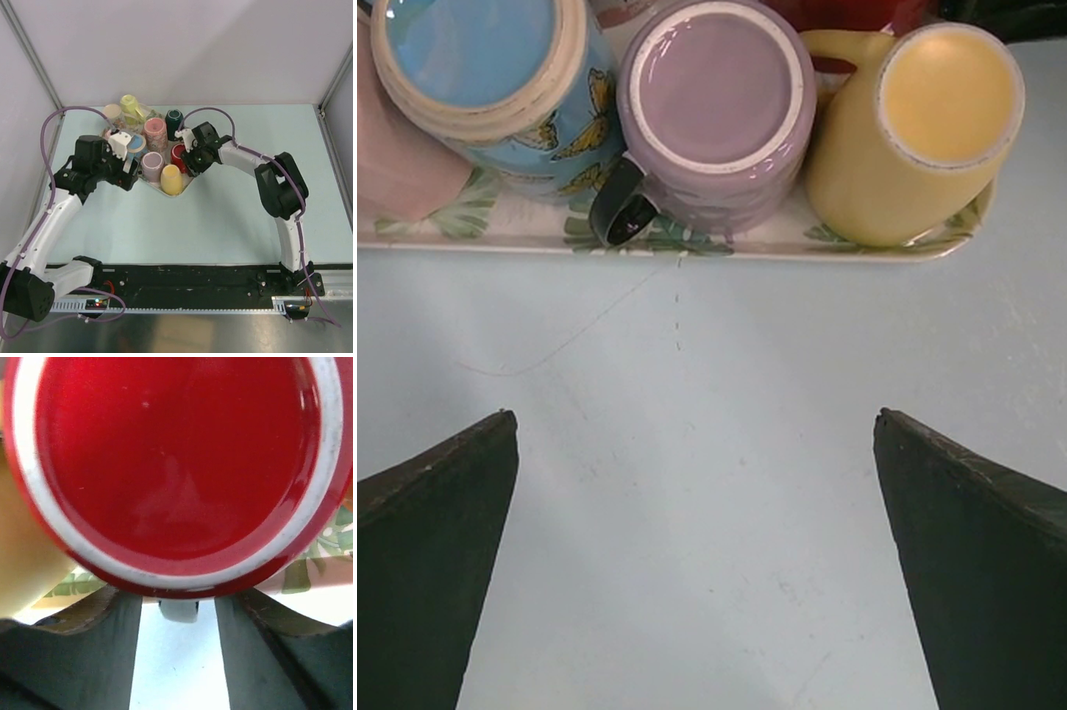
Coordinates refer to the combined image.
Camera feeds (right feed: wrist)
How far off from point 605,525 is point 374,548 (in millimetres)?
262

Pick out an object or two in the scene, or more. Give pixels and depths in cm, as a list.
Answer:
- leaf-patterned tray (508, 231): 33.7 cm

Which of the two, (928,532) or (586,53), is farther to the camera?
(586,53)

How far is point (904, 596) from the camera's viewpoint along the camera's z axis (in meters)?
0.330

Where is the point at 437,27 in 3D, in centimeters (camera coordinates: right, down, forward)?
(-10.1, -12.0, 22.0)

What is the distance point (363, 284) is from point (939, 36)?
0.318 meters

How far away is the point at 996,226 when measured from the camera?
330mm

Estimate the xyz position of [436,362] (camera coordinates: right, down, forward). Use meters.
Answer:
(-0.157, 0.004, 0.343)

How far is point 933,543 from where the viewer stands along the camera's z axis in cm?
11.3

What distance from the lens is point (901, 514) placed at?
0.129 metres

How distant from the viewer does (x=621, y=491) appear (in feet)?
1.109

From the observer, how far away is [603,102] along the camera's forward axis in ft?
0.841

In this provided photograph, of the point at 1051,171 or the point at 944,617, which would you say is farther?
the point at 1051,171

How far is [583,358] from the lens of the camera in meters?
0.339

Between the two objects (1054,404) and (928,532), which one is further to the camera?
(1054,404)

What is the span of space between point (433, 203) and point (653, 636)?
0.267 m

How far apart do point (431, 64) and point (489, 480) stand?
0.171m

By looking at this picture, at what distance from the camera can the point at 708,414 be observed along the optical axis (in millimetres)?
336
